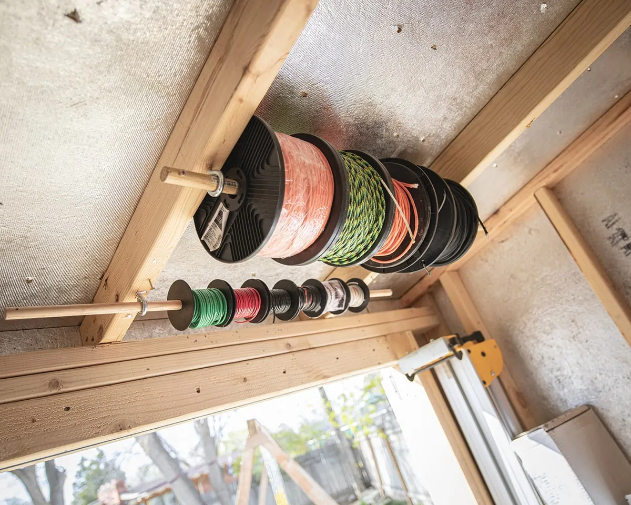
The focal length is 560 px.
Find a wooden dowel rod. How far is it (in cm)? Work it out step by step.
Location: (114, 308)
Opposite edges: (4, 314), (389, 292)
Span in the image = sqrt((389 - 4)**2 + (314 - 292)**2) = 386 px
True span ~ 49.1 cm
Depth = focal length * true span / span in the image = 560 * 49.1 / 386 = 71.2 cm
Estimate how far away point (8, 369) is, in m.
0.80
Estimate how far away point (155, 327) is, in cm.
105.9
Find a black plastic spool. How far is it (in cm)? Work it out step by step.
Location: (250, 196)
Opposite edges: (230, 262), (267, 124)
Span in the image = sqrt((267 - 230)**2 + (262 - 124)**2) = 143 px
True span ~ 18.0 cm
Depth = focal length * true span / span in the image = 560 * 18.0 / 143 = 70.5 cm
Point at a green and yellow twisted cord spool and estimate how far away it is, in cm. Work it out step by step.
Location: (359, 212)
Opposite edges: (350, 262), (366, 162)
Span in the image = sqrt((366 - 350)**2 + (262 - 162)**2) = 101 px
True span ~ 14.3 cm
Depth = focal length * true span / span in the image = 560 * 14.3 / 101 = 79.3 cm
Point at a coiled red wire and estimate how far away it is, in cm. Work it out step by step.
Location: (301, 199)
Opposite edges: (292, 255), (309, 144)
Span in the image = sqrt((309 - 292)**2 + (255 - 144)**2) = 112 px
True span ~ 14.4 cm
Depth = focal length * true span / span in the image = 560 * 14.4 / 112 = 72.0 cm
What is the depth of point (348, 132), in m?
0.95
